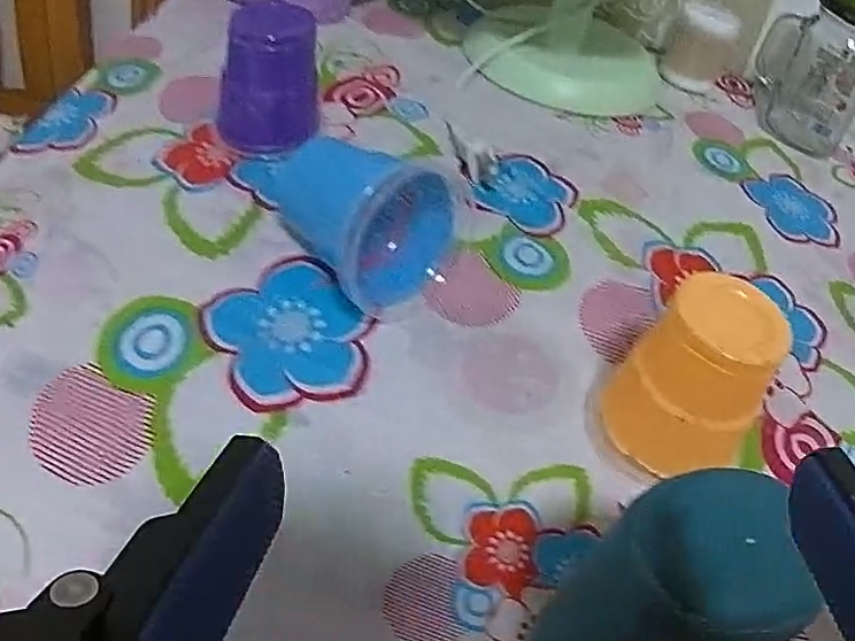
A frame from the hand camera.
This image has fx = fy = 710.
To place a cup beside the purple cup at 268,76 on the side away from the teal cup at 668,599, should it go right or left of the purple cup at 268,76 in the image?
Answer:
left
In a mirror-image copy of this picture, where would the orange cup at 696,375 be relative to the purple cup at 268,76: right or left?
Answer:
left
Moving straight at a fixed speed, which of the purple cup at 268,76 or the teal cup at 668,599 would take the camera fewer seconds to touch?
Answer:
the teal cup
